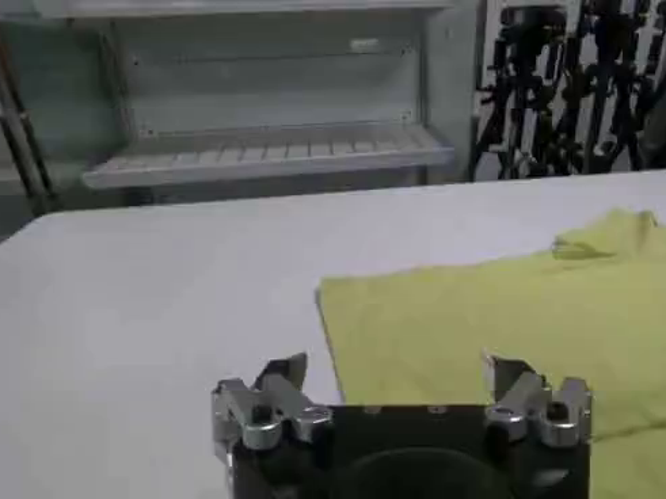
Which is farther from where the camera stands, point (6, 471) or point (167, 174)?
point (167, 174)

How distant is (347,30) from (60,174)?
86.7 centimetres

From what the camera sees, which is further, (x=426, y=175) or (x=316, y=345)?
(x=426, y=175)

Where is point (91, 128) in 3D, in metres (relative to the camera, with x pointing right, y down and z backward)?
(-0.624, -0.315, -1.214)

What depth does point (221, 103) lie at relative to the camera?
1.409m

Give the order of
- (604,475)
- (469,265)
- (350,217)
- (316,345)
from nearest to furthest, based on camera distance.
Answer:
(604,475), (316,345), (469,265), (350,217)

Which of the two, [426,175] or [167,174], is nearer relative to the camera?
[167,174]

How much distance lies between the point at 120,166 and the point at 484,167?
1044mm

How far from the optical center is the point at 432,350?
344mm

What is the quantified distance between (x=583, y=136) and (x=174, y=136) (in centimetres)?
125.1

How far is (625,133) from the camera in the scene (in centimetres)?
137.6

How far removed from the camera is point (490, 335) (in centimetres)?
35.7

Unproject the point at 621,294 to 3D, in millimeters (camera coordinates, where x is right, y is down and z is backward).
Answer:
(270, 42, -395)

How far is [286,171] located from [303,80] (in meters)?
0.426

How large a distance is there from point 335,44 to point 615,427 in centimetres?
132.5

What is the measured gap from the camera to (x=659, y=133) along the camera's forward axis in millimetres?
1383

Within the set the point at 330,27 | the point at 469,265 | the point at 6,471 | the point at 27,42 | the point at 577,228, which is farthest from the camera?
the point at 330,27

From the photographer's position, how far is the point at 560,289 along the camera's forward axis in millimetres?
408

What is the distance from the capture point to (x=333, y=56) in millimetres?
1372

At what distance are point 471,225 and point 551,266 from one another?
0.129m

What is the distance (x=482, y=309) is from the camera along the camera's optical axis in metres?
0.391

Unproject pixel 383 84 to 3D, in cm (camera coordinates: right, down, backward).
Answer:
(16.1, -52.1, -141.3)

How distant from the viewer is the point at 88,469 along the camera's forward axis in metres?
0.278
